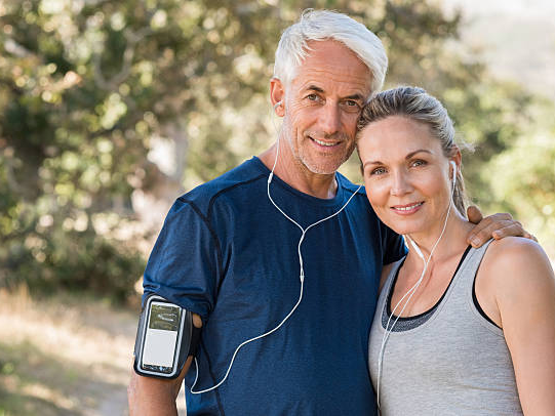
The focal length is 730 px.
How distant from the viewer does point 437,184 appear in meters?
2.60

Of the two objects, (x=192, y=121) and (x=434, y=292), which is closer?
(x=434, y=292)

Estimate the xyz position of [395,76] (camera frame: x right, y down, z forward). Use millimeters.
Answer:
(2764, -3089, 17175)

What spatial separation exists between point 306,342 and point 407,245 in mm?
654

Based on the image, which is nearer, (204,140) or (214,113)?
(214,113)

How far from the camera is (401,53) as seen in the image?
13.1 meters

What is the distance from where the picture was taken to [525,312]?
2234 mm

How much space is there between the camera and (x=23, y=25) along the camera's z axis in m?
9.97

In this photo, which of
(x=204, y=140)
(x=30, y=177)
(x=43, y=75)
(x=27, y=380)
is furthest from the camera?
(x=204, y=140)

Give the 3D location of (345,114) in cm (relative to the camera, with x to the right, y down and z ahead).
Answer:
(25, -35, 276)

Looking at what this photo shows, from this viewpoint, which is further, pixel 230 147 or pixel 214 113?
pixel 230 147

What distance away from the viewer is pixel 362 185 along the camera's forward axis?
309 cm

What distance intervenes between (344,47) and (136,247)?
11.3 m

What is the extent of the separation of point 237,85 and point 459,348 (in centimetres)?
1251

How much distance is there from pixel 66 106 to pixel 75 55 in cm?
68

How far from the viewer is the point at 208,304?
8.02 ft

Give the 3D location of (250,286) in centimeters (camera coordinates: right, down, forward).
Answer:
(-9, 26, 246)

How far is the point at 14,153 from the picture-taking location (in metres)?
10.5

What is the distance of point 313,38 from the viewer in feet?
8.83

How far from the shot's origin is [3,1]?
899cm

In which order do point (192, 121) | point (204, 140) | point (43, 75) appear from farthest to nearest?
point (204, 140), point (192, 121), point (43, 75)

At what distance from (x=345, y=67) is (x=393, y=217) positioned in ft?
1.91

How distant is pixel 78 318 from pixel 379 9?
743cm
